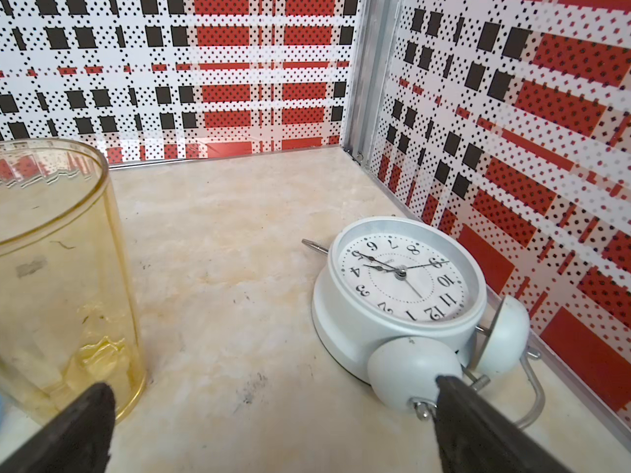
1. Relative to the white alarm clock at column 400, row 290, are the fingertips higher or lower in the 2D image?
lower
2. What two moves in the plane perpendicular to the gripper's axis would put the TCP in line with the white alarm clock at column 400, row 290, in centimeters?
right by 8.7 / down by 5.1
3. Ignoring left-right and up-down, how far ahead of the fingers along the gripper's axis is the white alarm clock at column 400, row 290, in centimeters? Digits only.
11.9
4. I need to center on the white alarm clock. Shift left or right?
right
